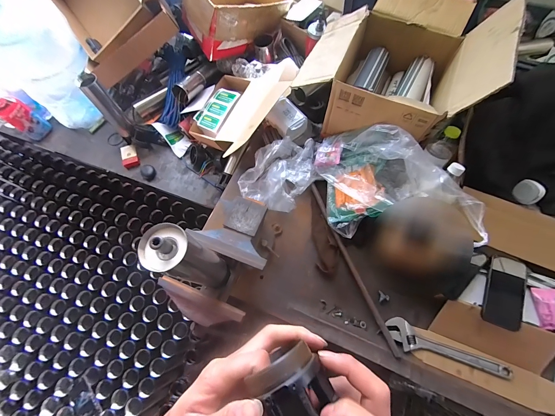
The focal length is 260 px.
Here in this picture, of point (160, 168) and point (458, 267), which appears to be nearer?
point (458, 267)

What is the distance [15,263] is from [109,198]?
513 mm

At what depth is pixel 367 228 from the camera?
69.7cm

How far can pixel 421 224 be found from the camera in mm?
648

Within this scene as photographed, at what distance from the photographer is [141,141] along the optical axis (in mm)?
1047

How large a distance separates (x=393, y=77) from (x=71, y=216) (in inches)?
63.50

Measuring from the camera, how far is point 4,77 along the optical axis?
103.4 cm

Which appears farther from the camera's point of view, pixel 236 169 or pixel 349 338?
pixel 236 169

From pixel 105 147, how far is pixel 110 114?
168 millimetres

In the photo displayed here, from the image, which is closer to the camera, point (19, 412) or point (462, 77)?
point (462, 77)

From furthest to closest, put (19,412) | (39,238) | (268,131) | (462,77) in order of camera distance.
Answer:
(39,238), (19,412), (268,131), (462,77)

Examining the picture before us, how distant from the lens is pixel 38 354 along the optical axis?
1.10 m

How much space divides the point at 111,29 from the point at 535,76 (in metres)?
1.47

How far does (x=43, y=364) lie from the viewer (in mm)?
1086

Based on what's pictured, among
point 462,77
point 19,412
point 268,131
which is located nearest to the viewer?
point 462,77

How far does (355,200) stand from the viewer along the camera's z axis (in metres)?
0.70

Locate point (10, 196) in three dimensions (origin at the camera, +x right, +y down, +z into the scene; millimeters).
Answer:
(-1474, -62, 1439)

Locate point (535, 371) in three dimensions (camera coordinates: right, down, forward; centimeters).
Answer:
(63.1, 39.8, 63.6)

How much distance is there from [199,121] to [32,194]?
1.16 meters

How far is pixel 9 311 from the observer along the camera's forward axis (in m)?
1.17

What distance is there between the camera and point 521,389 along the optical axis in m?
0.62

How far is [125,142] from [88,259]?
1.997 ft

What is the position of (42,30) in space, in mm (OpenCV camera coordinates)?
(-853, -644, 944)
